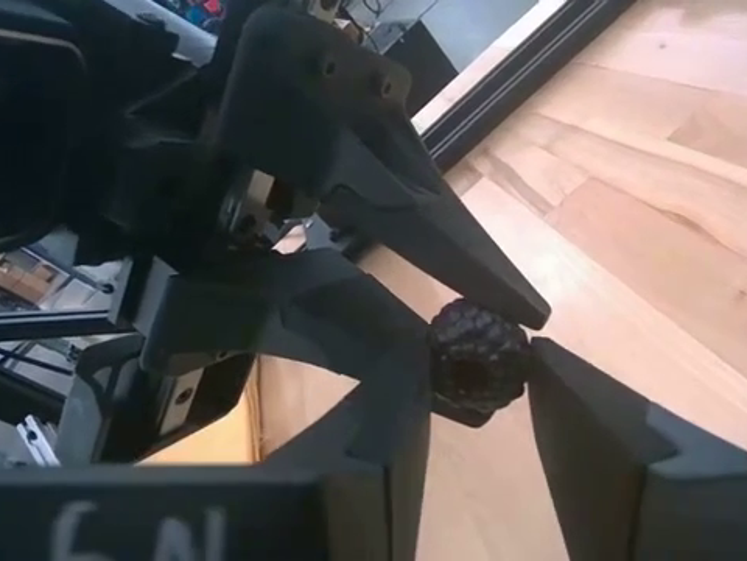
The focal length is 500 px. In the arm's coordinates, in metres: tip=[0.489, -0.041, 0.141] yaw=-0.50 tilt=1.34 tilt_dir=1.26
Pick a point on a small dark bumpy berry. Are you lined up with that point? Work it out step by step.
Small dark bumpy berry: at (480, 348)
Spot straight below the gripper: below the picture
Error right in the picture ~ 0.001 m
Error up in the picture ~ -0.003 m
Picture right, in the arm's axes = (cos(yaw), sin(yaw)) = (cos(-0.50), sin(-0.50)) = (0.878, -0.479)
Picture up, in the arm's axes = (-sin(yaw), cos(yaw)) = (0.479, 0.878)
Move = error right * picture right + error up * picture up = 0.001 * (0.878, -0.479) + (-0.003) * (0.479, 0.878) = (-0.001, -0.003) m
New position = tip + move = (0.489, -0.041) + (-0.001, -0.003) = (0.488, -0.044) m
Length of the move = sqrt((-0.001)**2 + (-0.003)**2) = 0.003 m
Lined up (within 0.02 m)? 0.003 < 0.02, so yes
